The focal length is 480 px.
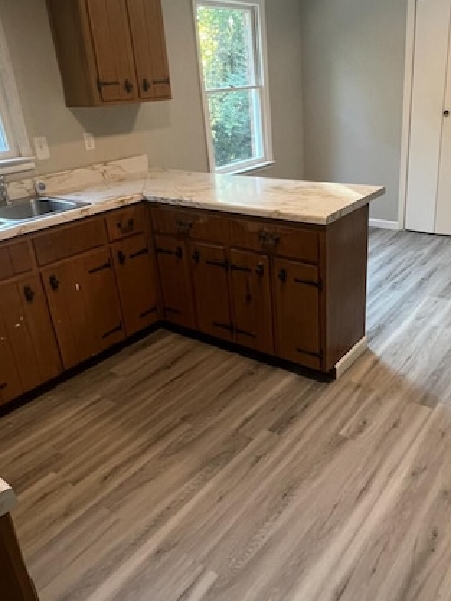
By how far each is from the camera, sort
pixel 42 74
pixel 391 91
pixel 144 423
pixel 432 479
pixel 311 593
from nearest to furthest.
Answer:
pixel 311 593
pixel 432 479
pixel 144 423
pixel 42 74
pixel 391 91

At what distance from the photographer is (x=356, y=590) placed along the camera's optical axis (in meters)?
1.53

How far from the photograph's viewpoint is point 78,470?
7.01 feet

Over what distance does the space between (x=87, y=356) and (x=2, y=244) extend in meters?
0.78

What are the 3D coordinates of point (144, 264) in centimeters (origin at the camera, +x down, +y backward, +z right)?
(-22, -297, -47)

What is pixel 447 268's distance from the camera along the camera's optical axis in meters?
3.70

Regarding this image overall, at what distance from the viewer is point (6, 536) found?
2.81 feet

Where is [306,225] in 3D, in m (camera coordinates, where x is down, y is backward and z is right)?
(-0.35, -2.18, 0.38)

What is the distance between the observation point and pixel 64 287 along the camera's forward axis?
2.60 meters

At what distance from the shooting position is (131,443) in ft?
7.39

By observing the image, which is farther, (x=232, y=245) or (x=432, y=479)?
(x=232, y=245)

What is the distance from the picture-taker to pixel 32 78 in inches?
111

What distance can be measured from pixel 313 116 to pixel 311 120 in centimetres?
5

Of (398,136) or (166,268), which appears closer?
(166,268)

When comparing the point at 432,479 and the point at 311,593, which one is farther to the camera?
the point at 432,479

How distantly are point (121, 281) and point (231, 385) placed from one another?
0.90 meters

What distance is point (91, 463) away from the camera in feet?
7.11

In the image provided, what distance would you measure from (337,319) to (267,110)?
2.75m

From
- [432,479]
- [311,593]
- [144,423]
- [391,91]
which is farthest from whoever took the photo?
[391,91]

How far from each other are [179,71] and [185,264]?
1655 millimetres

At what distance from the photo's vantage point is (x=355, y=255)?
2448mm

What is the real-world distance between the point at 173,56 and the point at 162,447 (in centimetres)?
274

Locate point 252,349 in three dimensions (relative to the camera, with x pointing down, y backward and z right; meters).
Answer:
(0.27, -2.75, 0.17)
